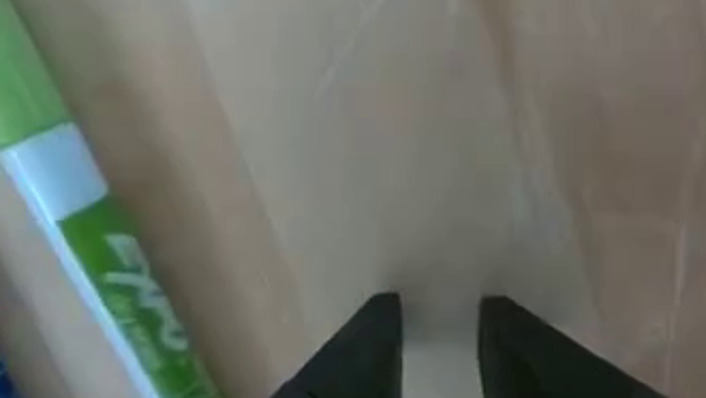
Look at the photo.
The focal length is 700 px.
Measured sideways from the fingers, the position of the green-and-white marker located at 31,131 is 2 inches left.
